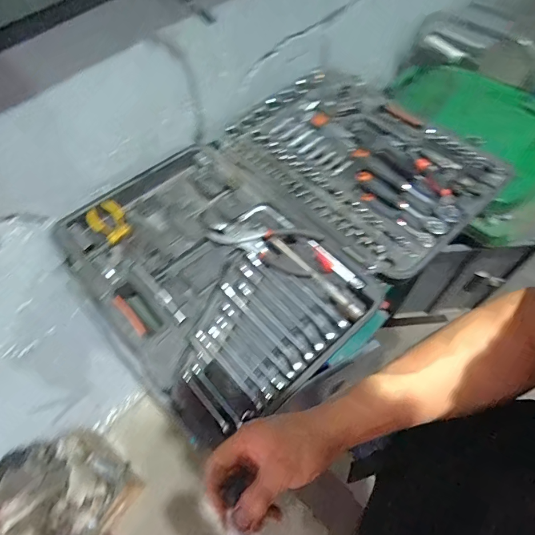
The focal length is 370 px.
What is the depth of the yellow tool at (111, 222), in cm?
67.7
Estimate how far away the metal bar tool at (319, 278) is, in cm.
62.0
